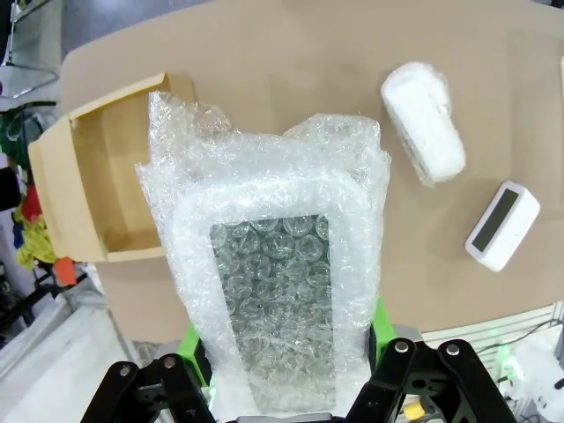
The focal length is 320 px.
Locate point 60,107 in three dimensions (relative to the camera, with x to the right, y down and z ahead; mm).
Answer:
(-1228, -603, 1381)

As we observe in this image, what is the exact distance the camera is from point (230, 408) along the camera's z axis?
0.435ft

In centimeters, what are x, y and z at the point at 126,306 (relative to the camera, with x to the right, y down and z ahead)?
(-32.3, 18.3, 58.5)

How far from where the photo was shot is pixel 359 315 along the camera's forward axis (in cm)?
11.2

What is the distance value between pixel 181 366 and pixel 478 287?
566mm

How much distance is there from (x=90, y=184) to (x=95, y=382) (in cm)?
152.0

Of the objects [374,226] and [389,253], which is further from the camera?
[389,253]

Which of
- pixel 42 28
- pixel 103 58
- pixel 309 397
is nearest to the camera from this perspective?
pixel 309 397

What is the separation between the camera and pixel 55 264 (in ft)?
4.59

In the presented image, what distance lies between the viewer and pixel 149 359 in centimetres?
171.1

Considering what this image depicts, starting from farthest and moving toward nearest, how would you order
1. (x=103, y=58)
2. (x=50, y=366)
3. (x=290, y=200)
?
1. (x=50, y=366)
2. (x=103, y=58)
3. (x=290, y=200)

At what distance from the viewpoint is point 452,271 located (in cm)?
49.7

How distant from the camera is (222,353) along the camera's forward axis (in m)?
0.12

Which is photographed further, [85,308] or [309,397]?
[85,308]

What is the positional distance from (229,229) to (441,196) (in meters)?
0.45

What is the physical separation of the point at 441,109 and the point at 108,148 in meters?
0.52

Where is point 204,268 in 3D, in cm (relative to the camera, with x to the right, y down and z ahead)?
(-2.6, 1.7, 10.4)

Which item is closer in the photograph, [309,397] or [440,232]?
[309,397]

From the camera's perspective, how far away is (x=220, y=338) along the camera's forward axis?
4.56 inches

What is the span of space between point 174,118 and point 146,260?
50.0 cm

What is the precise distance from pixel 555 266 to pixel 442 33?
0.49 m

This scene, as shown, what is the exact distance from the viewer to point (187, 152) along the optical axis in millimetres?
104

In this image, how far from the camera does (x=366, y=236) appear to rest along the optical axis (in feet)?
0.33
